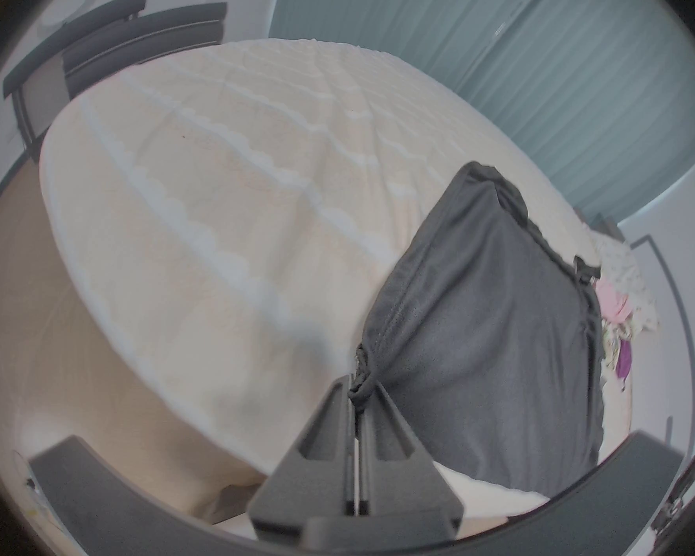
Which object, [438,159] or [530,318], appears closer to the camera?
[530,318]

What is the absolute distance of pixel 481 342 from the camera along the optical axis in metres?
0.130

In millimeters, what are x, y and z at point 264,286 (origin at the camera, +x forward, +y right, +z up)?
(104, -44, -4)

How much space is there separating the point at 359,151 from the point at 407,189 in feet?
0.196

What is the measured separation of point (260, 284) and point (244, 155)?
10.8 centimetres

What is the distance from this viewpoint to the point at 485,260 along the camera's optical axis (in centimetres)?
16.9

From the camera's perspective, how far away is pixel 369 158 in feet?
0.586

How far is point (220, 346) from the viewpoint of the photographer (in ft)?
0.283

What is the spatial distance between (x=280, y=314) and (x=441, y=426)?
0.118 meters

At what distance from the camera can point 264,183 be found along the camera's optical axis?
5.12 inches

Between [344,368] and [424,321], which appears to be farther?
[424,321]

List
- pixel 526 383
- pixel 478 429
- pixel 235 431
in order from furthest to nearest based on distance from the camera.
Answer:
pixel 526 383 > pixel 478 429 > pixel 235 431

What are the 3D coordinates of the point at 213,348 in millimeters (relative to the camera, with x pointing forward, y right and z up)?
(85, -64, -34)

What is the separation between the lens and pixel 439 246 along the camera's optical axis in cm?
15.4

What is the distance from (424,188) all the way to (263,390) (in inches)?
8.40

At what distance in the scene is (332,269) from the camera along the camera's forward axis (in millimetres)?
123

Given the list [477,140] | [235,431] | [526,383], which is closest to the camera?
[235,431]

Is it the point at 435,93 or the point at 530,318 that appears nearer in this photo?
the point at 530,318

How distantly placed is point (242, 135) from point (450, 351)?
0.760 ft

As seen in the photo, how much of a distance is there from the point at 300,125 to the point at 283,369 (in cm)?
21.0

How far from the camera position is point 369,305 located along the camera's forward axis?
0.121 m

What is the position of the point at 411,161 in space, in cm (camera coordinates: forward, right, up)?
(20.4, 7.1, 13.1)

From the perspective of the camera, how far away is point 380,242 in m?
0.143
